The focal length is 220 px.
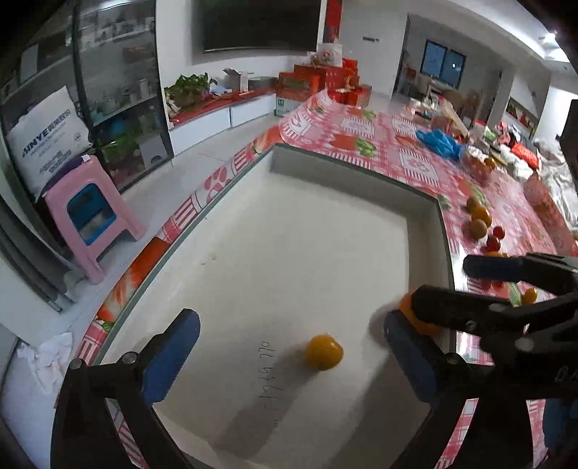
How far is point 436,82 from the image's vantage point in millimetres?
3290

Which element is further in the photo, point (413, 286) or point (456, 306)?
point (413, 286)

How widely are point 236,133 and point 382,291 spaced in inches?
70.67

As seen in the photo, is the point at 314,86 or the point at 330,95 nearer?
the point at 314,86

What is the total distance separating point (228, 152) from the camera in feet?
4.60

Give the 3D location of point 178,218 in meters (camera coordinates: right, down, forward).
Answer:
(-0.095, -0.024, 0.171)

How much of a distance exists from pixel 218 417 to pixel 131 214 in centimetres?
100.1

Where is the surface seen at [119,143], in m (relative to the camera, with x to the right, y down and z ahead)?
(-0.971, -0.583, 0.880)

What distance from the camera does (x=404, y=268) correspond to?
0.626ft

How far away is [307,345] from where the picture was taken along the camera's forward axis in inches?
5.55

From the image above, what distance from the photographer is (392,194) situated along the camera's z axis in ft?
0.79

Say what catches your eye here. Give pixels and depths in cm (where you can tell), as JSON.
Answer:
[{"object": "small yellow-orange fruit", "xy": [323, 352], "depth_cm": 12.1}, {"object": "shallow white tray", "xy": [289, 217], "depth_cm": 22.1}, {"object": "glass cabinet", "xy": [119, 90]}, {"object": "pink stool", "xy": [90, 213]}]

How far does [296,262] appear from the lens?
0.19 m

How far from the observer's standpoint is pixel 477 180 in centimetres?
36.5

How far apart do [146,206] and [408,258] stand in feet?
4.04

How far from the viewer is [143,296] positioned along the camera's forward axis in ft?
0.40

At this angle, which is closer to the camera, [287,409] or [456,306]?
[456,306]

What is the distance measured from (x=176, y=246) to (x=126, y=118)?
4.289 ft
